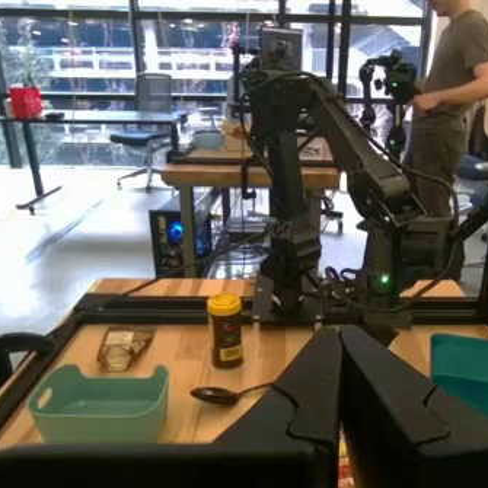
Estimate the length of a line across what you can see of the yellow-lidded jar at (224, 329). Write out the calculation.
Real size ≈ 11.4 cm
Edge pixels: (223, 293), (226, 367)
Size in pixels = √((226 - 223)² + (367 - 293)²) = 74 px
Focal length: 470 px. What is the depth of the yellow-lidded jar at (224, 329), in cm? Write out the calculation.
Depth = focal length · real size / size in pixels = 470 · 11.4 / 74 = 72.4 cm
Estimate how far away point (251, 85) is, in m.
0.713
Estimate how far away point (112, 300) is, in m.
0.873
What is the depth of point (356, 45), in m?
4.098
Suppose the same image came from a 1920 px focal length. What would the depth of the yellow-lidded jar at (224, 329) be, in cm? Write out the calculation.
Depth = focal length · real size / size in pixels = 1920 · 11.4 / 74 = 295.8 cm
